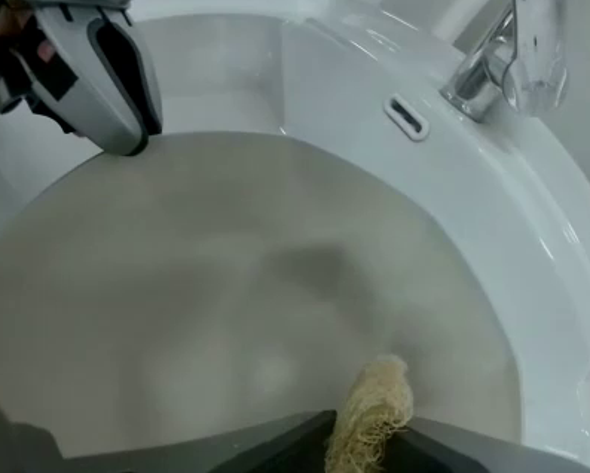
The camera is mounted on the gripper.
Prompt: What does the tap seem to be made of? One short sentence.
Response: It seems to be made of shiny chrome-plated metal, with a clear part that looks like plastic or glass.

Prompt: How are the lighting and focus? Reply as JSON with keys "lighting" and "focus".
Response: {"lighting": "dim", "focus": "slightly soft"}

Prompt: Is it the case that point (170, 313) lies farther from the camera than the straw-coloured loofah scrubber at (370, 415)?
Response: yes

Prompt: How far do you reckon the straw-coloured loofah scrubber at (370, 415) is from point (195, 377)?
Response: 12.5 centimeters

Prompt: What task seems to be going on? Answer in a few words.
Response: Cleaning a sink

